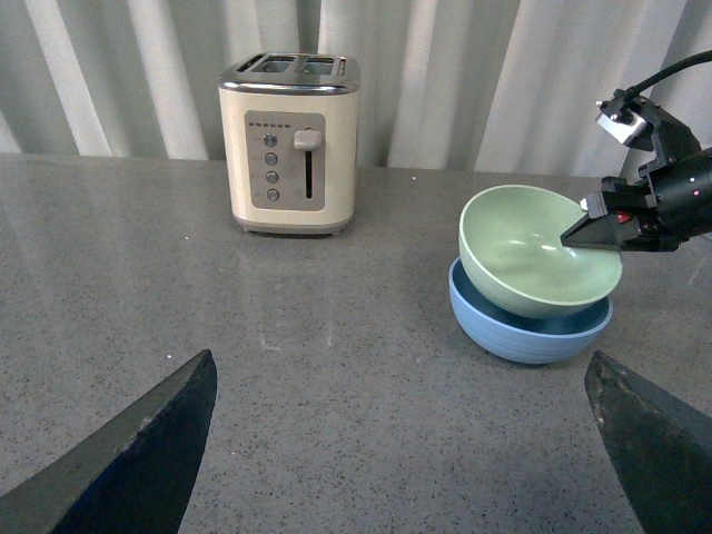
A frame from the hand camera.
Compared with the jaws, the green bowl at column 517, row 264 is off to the right.
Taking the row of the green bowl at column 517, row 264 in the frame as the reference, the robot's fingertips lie below it.
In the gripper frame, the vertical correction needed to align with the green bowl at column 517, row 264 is 13.6 centimetres down.
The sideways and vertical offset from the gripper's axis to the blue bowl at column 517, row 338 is 11.2 centimetres to the right and 13.8 centimetres down.
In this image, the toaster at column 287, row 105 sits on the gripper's left.
